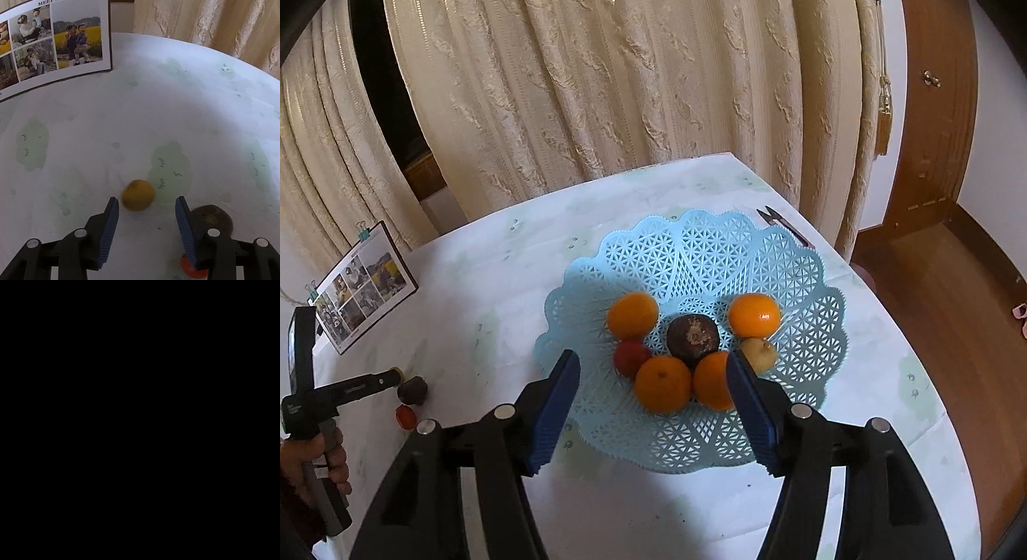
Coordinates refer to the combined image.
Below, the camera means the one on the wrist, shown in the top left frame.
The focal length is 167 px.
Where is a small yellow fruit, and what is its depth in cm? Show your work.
Location: (138, 198)
Opposite edges: (126, 209), (150, 183)
Size in the image = √((150 - 126)² + (209 - 183)²) = 35 px
Physical size ≈ 3.0 cm
Depth = focal length · physical size / size in the image = 167 · 3.0 / 35 = 14.3 cm
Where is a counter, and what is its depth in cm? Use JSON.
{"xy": [94, 148], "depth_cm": 16.2}
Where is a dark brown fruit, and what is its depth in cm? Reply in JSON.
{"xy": [213, 218], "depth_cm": 12.1}
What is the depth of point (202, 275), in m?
0.103
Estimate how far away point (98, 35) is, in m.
0.180
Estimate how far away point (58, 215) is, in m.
0.127
